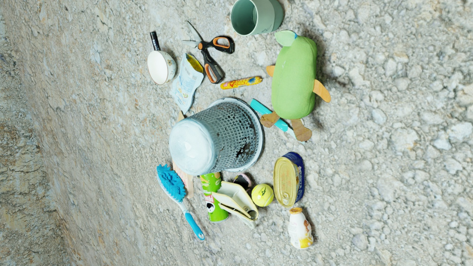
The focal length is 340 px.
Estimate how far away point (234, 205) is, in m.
1.018
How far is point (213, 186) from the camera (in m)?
1.104
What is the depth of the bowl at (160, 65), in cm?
113.9
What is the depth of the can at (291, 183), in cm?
91.1
